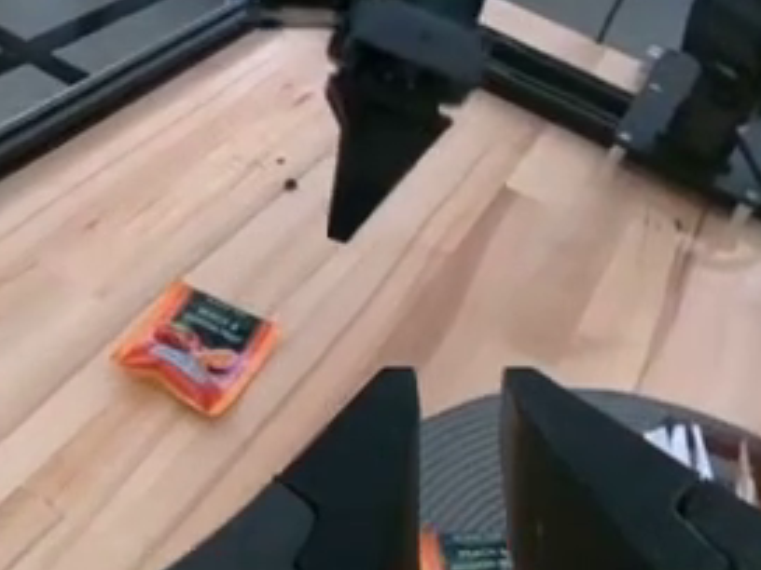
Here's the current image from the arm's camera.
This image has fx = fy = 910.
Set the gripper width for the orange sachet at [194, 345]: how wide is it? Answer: Approximately 6.6 centimeters.
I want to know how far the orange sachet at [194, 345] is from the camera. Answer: Approximately 48.3 centimeters.
